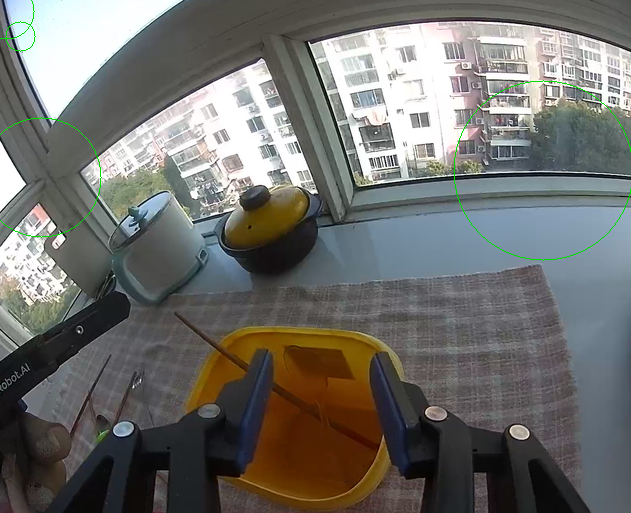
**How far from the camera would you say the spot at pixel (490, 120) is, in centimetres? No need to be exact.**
Roughly 39 cm.

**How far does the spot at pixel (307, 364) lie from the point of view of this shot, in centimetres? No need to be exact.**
Close to 23 cm.

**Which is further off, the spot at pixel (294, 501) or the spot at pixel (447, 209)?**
The spot at pixel (447, 209) sits farther back.

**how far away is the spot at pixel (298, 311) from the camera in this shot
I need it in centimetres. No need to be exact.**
The camera is 40 cm from the spot at pixel (298, 311).

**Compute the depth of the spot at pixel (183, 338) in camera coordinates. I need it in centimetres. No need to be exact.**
About 44 cm from the camera.

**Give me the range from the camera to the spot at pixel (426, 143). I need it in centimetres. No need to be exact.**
The spot at pixel (426, 143) sits about 45 cm away.

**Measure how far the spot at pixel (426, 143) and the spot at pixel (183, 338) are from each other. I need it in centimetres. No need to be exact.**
Roughly 53 cm.

